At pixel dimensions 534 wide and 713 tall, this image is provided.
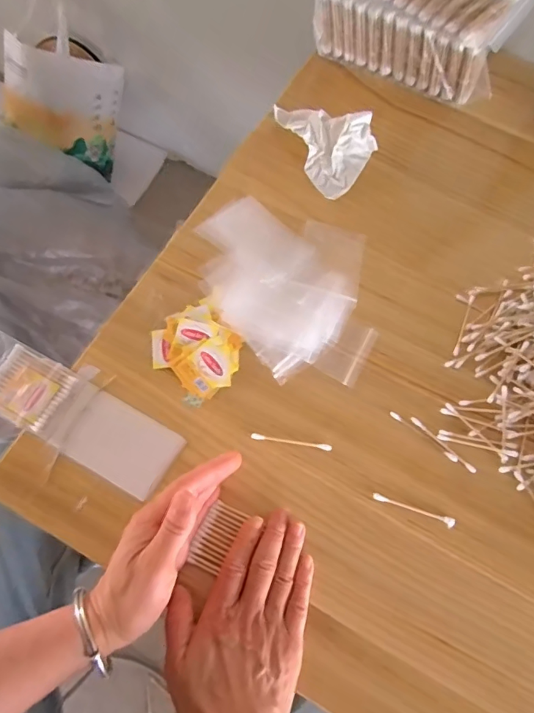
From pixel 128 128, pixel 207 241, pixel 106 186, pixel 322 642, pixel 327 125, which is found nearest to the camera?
pixel 322 642

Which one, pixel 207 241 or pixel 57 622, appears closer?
pixel 57 622

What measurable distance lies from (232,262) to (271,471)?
0.715 ft

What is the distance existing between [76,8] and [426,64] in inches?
37.08

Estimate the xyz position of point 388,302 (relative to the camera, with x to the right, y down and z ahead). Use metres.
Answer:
(0.133, -0.059, 0.511)

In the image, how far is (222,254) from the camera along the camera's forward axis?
0.501 m

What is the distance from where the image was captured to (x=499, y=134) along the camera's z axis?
617mm

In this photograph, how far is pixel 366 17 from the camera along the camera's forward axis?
579mm

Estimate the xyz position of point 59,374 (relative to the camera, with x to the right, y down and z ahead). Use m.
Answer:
(-0.201, 0.017, 0.454)

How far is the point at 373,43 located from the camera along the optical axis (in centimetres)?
60.3

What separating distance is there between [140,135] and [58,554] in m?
1.262

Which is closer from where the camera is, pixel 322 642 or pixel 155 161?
pixel 322 642

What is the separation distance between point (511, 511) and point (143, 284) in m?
0.425

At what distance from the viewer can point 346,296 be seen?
48.9 cm

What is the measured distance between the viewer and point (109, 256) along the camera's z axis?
111.0cm

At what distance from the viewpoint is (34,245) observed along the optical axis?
110.4 centimetres

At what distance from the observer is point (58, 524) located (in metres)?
0.405

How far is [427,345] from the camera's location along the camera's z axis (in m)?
0.491

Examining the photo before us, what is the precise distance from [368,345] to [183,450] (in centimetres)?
21.3

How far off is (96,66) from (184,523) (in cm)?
126.1

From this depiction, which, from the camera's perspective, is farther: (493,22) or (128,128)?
(128,128)

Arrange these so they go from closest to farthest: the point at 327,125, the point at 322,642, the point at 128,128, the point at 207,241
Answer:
1. the point at 322,642
2. the point at 207,241
3. the point at 327,125
4. the point at 128,128

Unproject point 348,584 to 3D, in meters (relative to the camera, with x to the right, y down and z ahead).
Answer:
(0.072, 0.201, 0.412)
